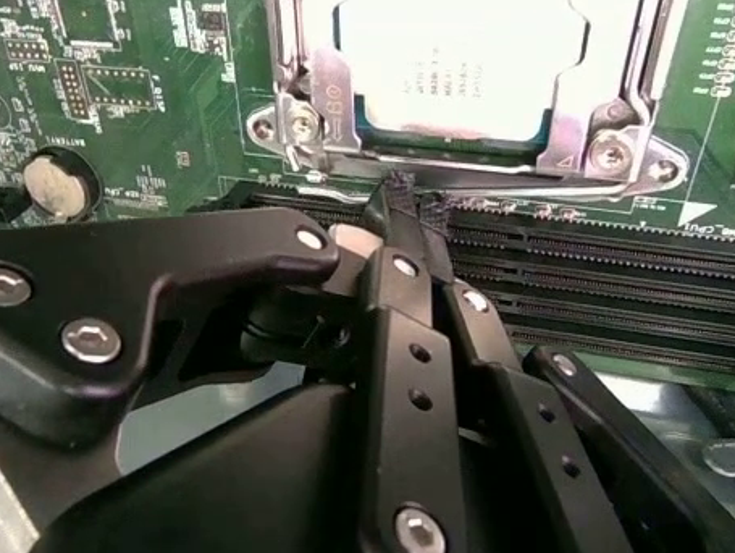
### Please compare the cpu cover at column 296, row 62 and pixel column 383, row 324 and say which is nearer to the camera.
Pixel column 383, row 324

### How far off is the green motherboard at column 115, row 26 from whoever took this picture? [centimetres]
15.4 centimetres

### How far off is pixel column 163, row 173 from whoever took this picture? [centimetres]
17.7 centimetres

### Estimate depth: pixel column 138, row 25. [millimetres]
152 millimetres

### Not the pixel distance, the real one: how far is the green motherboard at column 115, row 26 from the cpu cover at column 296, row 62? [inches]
2.0 inches

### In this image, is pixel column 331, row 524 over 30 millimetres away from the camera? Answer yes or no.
Yes

